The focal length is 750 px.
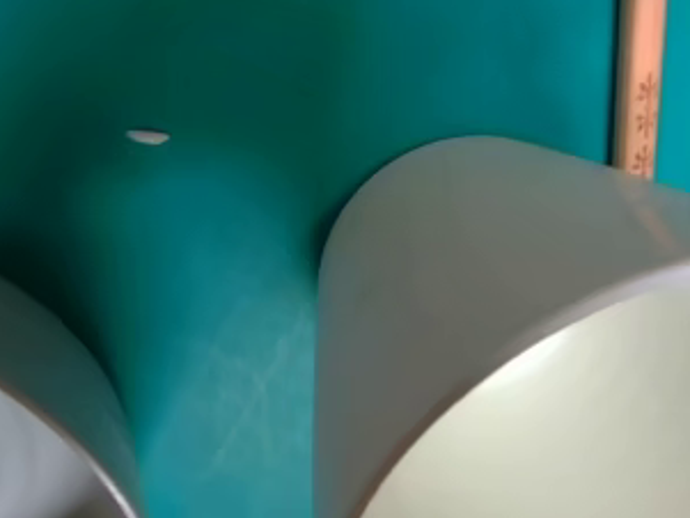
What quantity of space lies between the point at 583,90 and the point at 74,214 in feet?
0.316

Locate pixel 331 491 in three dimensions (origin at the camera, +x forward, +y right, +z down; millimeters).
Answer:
(69, -1, 22)

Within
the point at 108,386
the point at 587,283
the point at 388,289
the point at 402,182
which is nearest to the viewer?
the point at 587,283

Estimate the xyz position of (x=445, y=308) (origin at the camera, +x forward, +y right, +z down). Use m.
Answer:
(0.073, 0.010, 0.005)

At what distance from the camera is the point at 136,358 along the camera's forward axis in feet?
0.487

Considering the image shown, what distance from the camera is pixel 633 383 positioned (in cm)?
12.9

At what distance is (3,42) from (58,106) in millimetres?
13

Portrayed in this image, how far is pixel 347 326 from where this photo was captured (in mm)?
96

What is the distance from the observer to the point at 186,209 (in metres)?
0.139

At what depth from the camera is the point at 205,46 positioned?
129mm

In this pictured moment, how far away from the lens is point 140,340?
0.147m

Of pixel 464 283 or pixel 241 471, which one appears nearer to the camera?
pixel 464 283

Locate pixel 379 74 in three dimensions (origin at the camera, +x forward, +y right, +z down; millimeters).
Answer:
(134, 6, -32)

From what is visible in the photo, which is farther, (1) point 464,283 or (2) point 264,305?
(2) point 264,305

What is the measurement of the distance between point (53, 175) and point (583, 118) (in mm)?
98

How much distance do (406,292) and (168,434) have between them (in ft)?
0.298

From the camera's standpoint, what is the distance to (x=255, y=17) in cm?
12.8

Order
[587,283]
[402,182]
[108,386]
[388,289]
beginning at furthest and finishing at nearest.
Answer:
1. [108,386]
2. [402,182]
3. [388,289]
4. [587,283]

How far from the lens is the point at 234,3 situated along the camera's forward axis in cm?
12.7

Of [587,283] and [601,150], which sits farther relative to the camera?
[601,150]

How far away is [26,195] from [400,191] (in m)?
0.067

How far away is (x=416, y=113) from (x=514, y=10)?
0.024m

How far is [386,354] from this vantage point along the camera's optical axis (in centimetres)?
7.5
